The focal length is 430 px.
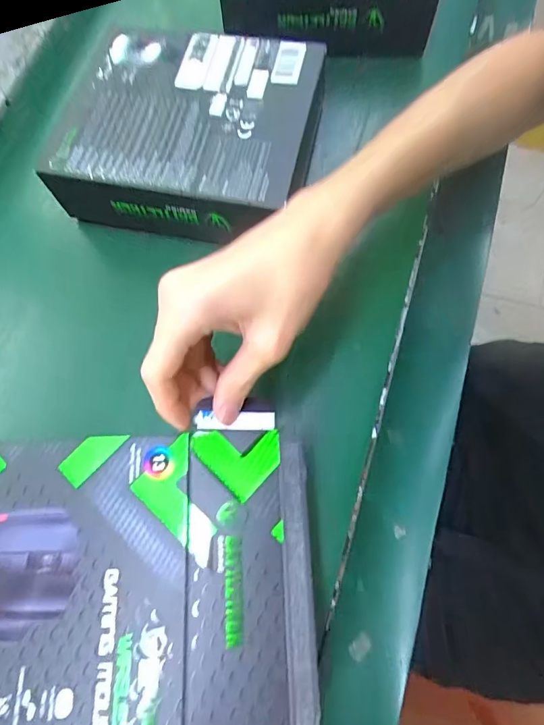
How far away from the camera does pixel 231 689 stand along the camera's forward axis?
22.0cm

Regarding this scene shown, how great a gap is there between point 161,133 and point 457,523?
0.427 meters

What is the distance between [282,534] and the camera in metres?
0.244

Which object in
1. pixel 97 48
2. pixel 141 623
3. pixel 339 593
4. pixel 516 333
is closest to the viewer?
pixel 141 623

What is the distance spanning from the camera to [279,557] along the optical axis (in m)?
0.241

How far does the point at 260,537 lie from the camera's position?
0.799ft

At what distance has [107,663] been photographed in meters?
0.221

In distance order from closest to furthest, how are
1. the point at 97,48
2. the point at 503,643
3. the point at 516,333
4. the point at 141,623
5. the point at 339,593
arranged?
the point at 141,623
the point at 339,593
the point at 97,48
the point at 503,643
the point at 516,333

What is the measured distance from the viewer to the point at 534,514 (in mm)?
386

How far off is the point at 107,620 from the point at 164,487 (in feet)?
0.236

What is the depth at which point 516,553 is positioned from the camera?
0.386m

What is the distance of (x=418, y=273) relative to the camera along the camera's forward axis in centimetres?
34.1

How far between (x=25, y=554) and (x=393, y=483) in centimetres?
22.4

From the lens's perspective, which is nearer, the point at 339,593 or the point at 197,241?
the point at 339,593

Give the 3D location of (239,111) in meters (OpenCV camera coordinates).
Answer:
(-0.023, -0.184, 0.318)

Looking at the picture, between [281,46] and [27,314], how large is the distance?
0.933ft

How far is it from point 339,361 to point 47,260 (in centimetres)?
25.3

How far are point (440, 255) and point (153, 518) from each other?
283 millimetres

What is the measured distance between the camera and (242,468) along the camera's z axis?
0.254m

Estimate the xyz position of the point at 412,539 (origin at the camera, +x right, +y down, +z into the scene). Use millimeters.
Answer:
(91, 114, 280)

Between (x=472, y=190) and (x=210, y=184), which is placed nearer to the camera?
(x=210, y=184)

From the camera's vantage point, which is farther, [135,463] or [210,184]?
[210,184]

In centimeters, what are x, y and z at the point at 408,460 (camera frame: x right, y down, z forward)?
(9.3, 6.6, 29.5)
